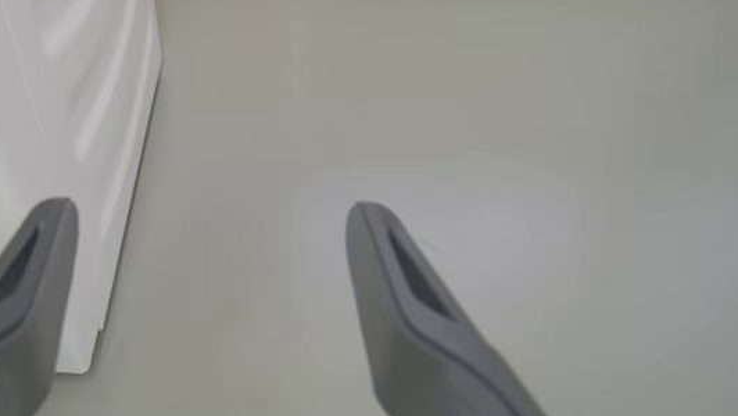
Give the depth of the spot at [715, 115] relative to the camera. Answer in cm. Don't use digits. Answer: Seventy-seven centimetres.
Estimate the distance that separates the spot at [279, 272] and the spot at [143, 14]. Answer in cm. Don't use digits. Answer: Twenty-eight centimetres.
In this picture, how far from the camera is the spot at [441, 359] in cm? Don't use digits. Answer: Eight centimetres.
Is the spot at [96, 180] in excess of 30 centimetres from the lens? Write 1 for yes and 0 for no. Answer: 1
